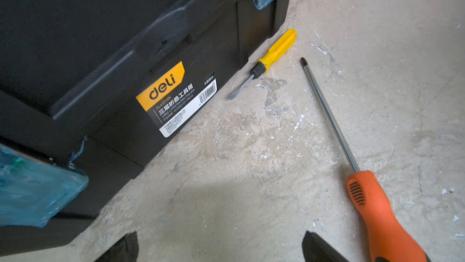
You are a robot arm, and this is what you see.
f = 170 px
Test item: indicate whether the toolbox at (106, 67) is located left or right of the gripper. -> Hmm, left.
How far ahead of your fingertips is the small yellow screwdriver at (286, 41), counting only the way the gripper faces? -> 19.8 centimeters ahead.
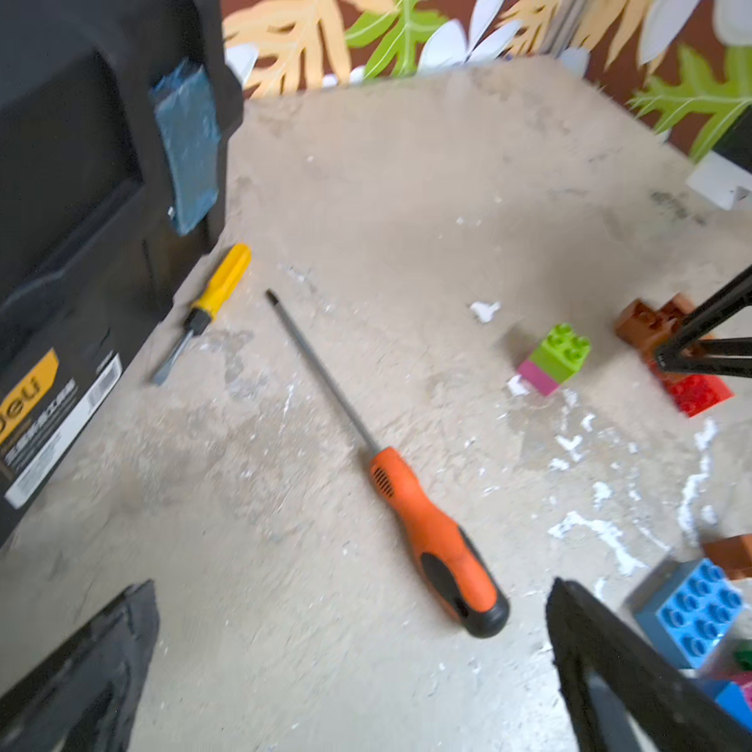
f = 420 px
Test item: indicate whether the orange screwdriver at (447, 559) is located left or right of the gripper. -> Hmm, right.
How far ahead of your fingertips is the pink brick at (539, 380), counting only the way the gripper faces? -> 23.5 centimeters ahead.
